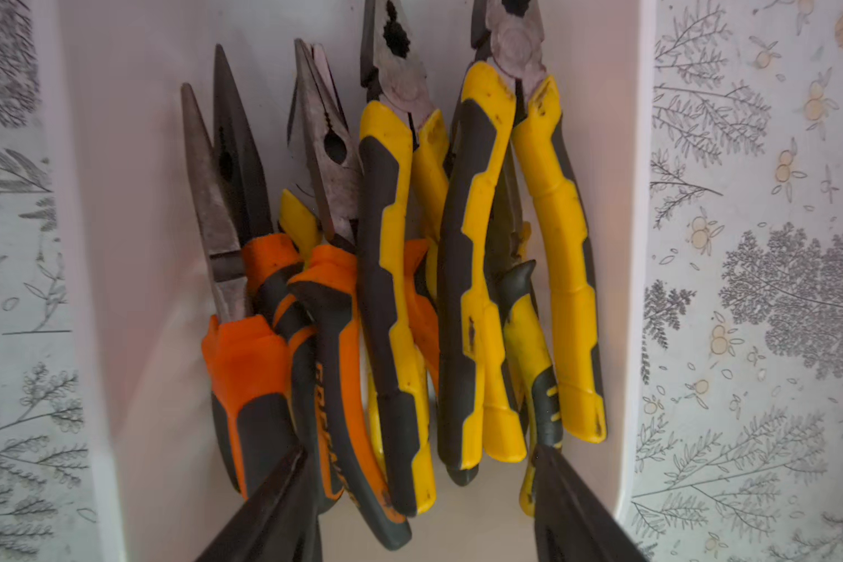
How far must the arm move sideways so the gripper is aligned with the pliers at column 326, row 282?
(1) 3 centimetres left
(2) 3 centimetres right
(1)
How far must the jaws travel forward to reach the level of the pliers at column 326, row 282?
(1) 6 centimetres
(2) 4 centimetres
(2)
